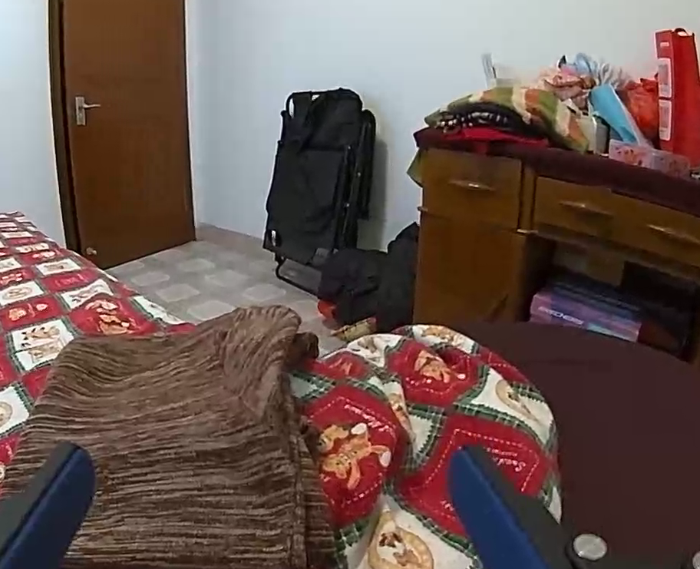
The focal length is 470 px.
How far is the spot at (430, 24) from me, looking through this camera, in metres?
1.603 metres from the camera.

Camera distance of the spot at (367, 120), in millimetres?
Roughly 1786 millimetres from the viewpoint.

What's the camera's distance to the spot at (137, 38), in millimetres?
Close to 2056 millimetres.

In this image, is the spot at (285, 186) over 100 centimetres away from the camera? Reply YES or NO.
YES

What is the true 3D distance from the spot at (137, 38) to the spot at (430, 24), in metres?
Roughly 1.514 metres.

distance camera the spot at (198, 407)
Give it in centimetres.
The spot at (198, 407) sits about 24.3 centimetres away.

